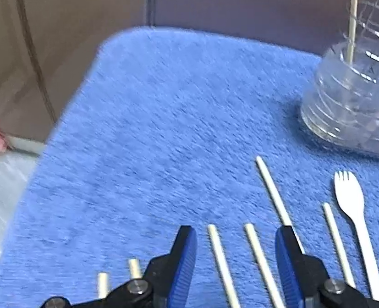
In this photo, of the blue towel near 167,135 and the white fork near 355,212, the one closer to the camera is the white fork.
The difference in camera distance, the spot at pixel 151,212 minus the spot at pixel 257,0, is -4.5 inches.
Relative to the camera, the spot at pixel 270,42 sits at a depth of 14.7 inches.
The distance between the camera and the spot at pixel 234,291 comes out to 6.8 inches.
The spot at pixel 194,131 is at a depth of 10.3 inches.
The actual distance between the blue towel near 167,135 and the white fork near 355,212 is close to 7.2 inches.
